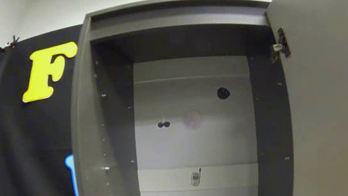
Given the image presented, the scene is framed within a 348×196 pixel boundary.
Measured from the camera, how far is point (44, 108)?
0.83 m

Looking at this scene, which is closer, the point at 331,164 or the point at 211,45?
the point at 331,164

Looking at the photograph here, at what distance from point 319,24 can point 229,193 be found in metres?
0.53

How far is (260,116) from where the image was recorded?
0.51 m

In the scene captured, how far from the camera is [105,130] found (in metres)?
0.41

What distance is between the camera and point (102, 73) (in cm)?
42.6

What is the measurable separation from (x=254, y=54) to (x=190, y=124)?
0.29m

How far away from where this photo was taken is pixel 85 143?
1.060 ft

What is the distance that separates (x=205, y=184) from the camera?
522 mm

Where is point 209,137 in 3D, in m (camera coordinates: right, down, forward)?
(0.100, 0.123, 0.564)

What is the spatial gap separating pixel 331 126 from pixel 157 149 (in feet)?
1.51

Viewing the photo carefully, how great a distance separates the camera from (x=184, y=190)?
20.67 inches

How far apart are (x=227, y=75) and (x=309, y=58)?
1.197 ft

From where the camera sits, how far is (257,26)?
0.38m

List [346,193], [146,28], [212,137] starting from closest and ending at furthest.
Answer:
1. [346,193]
2. [146,28]
3. [212,137]

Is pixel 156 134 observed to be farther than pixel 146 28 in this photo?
Yes

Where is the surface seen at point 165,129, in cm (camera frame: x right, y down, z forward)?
(-2.6, 10.3, 58.4)

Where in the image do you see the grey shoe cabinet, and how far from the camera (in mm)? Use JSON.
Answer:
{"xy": [106, 167], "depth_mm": 375}
